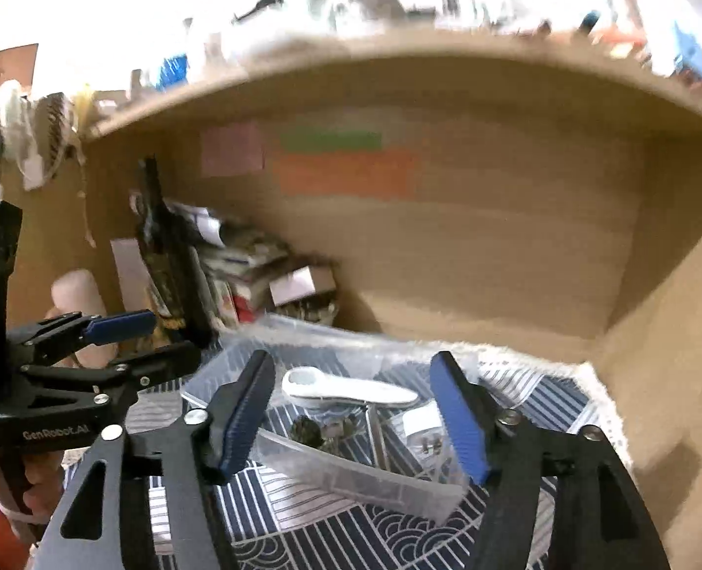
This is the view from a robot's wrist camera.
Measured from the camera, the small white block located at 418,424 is 25.9 cm away.
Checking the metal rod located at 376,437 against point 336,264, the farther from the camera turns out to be point 336,264.
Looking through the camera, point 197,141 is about 46.7 cm away.
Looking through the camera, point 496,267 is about 37.5 cm away.
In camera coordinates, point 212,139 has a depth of 45.5 cm.
